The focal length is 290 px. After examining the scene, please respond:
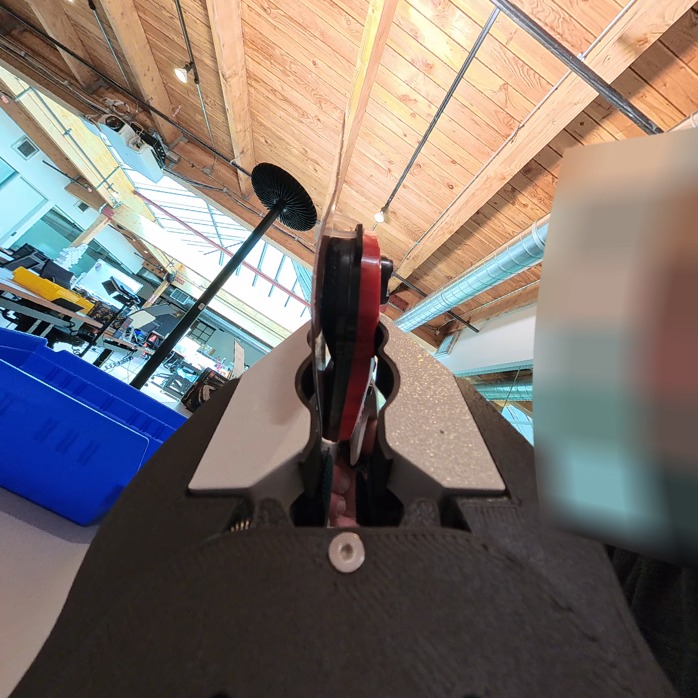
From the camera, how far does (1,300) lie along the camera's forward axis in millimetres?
1703

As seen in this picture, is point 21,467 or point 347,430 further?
point 21,467

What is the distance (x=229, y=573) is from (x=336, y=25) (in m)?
3.226

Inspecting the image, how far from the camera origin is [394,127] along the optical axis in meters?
2.594

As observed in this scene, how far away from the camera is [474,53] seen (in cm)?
182.4

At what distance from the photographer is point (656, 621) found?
0.219 m

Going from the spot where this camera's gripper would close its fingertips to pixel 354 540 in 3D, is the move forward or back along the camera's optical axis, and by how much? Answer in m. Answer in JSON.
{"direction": "back", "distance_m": 0.100}

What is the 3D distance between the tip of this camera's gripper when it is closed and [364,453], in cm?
13.5

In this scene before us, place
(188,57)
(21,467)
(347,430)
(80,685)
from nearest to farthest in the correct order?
(80,685) → (347,430) → (21,467) → (188,57)

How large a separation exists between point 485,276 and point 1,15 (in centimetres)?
640.7

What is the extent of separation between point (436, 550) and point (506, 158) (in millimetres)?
2714

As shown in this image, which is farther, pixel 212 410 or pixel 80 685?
pixel 212 410

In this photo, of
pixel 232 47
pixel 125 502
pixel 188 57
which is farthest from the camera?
pixel 188 57

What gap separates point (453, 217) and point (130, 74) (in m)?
4.233

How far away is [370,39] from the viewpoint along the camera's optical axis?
74.33 inches

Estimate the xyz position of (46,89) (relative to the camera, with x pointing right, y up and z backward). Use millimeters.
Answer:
(-3821, 3275, -3697)

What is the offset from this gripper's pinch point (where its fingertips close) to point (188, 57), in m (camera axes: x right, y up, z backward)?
(-1.666, 3.005, -2.888)

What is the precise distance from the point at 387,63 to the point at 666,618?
3.080m

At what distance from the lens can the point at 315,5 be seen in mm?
2133

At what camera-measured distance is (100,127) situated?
3397mm

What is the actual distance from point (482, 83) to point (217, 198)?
11.789ft

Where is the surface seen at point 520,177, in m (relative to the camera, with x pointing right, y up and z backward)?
(1.412, 1.418, -2.417)

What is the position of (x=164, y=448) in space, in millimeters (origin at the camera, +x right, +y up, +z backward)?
(-45, -24, -71)

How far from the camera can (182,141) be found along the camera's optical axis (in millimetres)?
4027

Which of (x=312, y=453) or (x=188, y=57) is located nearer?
(x=312, y=453)

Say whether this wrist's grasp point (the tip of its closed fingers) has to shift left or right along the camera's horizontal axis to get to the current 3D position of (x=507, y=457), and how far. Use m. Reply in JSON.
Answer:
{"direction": "right", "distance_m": 0.037}

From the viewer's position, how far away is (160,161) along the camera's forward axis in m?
3.786
